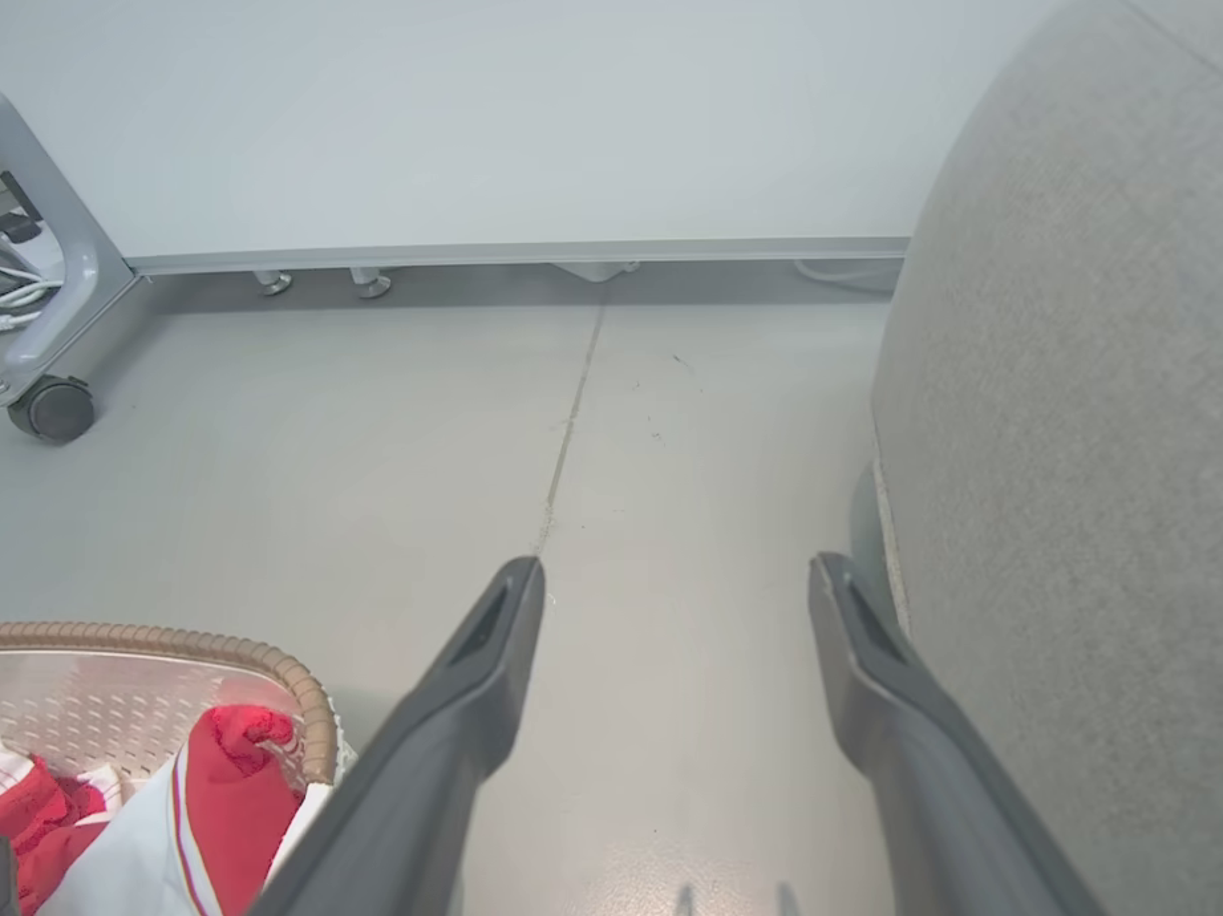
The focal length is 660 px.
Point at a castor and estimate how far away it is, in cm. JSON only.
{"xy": [51, 408], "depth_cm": 55.9}
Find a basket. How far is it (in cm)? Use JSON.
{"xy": [82, 639], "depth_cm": 27.1}
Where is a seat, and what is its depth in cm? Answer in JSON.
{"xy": [1213, 452], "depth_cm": 12.3}
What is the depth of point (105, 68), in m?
0.486
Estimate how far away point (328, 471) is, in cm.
53.2
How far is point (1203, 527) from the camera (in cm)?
12.2
